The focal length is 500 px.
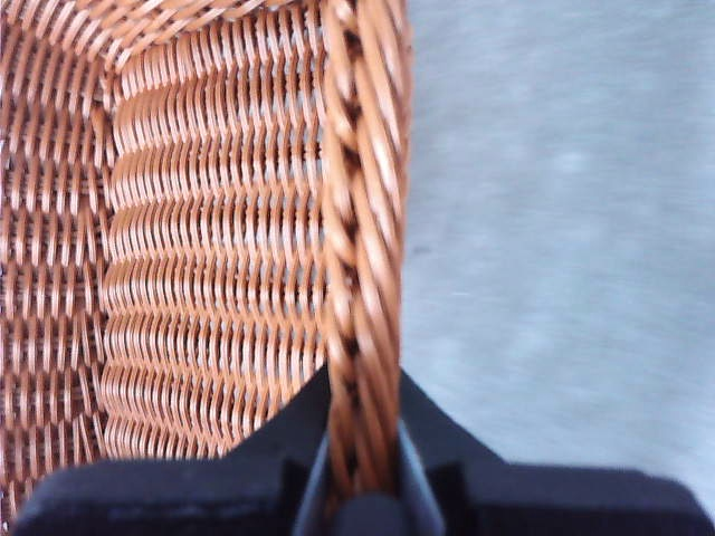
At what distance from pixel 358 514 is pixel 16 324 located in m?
0.222

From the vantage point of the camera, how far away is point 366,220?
92mm

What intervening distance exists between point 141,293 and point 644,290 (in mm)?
225

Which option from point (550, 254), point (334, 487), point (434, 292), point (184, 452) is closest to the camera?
point (334, 487)

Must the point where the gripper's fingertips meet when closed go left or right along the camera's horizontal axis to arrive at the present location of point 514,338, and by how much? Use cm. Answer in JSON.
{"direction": "right", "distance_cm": 7.0}

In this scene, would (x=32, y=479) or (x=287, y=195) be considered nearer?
(x=287, y=195)

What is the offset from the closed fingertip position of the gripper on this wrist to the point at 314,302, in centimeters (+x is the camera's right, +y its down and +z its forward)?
(-1.9, -1.3, 4.8)

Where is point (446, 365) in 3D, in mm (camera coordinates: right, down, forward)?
(40, 50, 251)

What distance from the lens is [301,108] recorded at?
0.626ft

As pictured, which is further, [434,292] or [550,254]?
[434,292]

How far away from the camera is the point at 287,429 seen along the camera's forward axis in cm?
8.9

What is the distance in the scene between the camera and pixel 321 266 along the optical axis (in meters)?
0.181

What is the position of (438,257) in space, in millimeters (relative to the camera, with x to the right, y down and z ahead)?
(37, -5, 259)

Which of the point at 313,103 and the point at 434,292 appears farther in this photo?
the point at 434,292

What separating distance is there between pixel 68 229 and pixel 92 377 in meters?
0.074

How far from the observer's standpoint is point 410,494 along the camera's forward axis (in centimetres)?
7.9

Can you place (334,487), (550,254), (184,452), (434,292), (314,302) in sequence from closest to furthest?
1. (334,487)
2. (314,302)
3. (184,452)
4. (550,254)
5. (434,292)

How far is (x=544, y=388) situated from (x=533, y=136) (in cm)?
12.0

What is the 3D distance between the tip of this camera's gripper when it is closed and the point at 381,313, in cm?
4.6

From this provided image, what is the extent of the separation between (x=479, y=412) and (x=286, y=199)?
0.452 ft

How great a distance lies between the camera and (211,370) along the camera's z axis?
0.209m

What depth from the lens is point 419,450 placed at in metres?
0.082

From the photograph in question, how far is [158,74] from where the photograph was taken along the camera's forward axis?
23.2cm

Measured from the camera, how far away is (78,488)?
2.11 inches

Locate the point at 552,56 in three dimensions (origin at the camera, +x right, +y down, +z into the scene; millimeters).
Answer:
(91, -103, 247)

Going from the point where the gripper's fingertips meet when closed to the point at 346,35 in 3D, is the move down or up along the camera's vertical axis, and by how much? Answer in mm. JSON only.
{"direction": "up", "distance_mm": 69}

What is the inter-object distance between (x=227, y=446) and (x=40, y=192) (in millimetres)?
149
